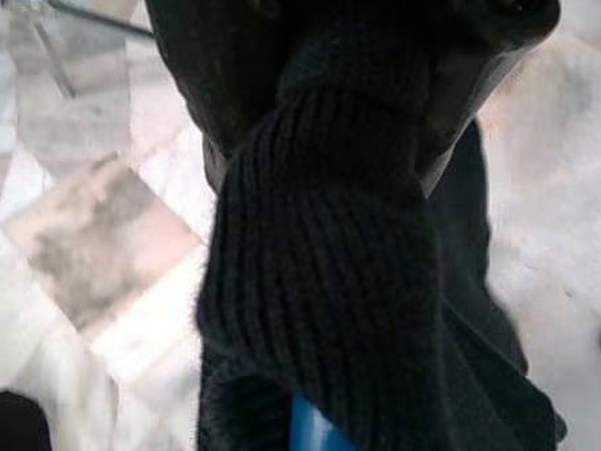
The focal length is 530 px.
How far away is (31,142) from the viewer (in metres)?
1.161

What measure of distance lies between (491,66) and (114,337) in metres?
1.022

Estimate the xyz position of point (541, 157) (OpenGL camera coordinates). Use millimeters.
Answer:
(361, 102, -804)

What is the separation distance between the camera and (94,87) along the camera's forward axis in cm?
112.5

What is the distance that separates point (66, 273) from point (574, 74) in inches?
38.44

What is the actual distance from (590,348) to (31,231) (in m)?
1.049

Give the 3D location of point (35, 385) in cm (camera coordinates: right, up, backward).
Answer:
(-52.0, -31.4, -102.9)

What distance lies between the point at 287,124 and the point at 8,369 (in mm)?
1204

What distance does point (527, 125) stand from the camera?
81.9cm

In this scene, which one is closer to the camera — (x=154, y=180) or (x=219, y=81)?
(x=219, y=81)

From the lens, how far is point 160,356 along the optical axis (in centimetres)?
95.0

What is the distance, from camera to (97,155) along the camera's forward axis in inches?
42.86

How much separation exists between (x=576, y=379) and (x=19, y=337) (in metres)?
1.007

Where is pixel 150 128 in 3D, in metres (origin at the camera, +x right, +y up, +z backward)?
(-0.297, 0.193, -1.054)

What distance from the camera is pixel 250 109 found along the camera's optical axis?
0.066 m

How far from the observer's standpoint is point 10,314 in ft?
3.567

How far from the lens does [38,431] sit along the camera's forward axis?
36.40 inches

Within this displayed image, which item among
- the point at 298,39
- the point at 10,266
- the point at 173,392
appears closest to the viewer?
the point at 298,39

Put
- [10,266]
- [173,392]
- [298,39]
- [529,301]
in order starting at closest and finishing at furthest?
1. [298,39]
2. [529,301]
3. [173,392]
4. [10,266]

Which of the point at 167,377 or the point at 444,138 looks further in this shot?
the point at 167,377

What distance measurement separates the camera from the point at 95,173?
1081 millimetres

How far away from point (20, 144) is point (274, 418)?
1.287 metres
